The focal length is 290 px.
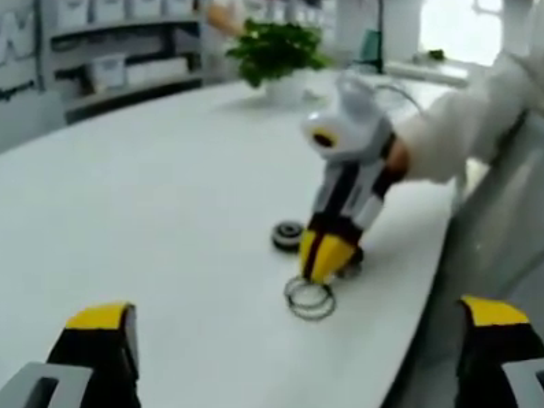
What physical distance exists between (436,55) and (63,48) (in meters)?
4.490

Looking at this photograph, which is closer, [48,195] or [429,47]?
[48,195]

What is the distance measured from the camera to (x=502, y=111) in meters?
0.257

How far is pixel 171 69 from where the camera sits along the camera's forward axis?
2.456 metres

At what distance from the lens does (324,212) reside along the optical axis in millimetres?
297

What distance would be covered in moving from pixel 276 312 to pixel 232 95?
1077 millimetres

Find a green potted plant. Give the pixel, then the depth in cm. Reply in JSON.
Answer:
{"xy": [277, 51], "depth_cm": 82.4}

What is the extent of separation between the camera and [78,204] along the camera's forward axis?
1.372 ft

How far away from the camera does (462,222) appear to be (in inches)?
13.76

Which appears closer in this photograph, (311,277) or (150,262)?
(311,277)

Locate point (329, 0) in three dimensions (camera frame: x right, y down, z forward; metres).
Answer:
(0.873, -3.176, 3.701)

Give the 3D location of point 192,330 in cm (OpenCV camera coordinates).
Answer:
(-7.2, 11.5, 24.0)

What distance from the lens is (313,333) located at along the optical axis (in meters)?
0.237

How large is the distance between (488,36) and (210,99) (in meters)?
4.846

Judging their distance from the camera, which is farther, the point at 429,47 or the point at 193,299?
the point at 429,47

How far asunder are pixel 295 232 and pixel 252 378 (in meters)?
0.173

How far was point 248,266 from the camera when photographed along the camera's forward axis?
31.3 cm

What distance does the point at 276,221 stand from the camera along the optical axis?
38.5 centimetres
